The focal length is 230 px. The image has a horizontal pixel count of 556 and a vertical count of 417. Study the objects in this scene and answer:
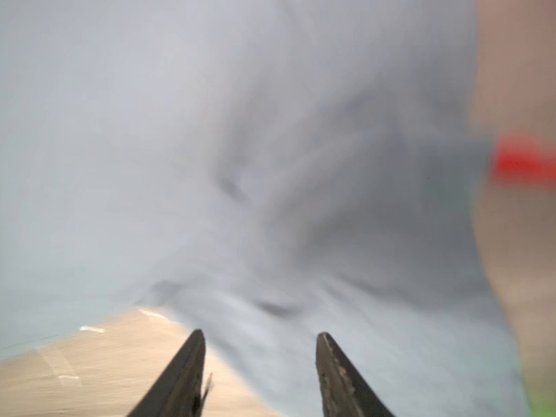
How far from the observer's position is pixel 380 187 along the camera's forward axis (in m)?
0.152

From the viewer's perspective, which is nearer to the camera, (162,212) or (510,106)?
(510,106)

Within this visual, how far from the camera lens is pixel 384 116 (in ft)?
0.488

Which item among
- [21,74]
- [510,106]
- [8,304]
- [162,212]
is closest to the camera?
[510,106]

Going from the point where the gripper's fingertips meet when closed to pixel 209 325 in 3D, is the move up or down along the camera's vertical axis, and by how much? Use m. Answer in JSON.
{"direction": "down", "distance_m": 0.040}

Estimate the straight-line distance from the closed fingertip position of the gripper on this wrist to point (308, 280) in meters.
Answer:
0.078

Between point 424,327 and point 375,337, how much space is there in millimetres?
29

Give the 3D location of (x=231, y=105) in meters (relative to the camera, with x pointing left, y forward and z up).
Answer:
(0.036, 0.173, 0.072)

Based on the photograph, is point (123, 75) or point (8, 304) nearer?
point (123, 75)

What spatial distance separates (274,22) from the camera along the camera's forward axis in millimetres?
163

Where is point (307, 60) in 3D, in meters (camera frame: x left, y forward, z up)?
(-0.019, 0.160, 0.093)

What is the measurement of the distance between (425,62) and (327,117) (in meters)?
0.060

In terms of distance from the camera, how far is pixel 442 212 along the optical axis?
0.476ft

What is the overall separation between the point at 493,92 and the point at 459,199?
5.7 cm

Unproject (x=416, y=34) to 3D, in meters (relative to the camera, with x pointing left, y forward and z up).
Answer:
(-0.081, 0.144, 0.096)

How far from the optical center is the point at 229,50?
0.563 ft

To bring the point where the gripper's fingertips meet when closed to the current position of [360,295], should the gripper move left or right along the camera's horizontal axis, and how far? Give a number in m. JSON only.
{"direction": "right", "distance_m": 0.062}

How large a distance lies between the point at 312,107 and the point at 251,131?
4.5 centimetres

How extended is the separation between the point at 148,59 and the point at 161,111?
1.68 inches

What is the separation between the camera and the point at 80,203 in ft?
0.696

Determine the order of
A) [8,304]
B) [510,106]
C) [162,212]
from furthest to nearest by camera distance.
1. [8,304]
2. [162,212]
3. [510,106]

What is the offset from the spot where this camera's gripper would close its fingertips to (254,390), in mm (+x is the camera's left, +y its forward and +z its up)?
(11, 89, -83)

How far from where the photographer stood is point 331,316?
164 millimetres

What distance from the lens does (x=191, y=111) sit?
0.595 feet

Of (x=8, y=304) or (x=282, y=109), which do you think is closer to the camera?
(x=282, y=109)

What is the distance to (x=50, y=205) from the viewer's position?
223mm

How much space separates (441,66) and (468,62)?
13mm
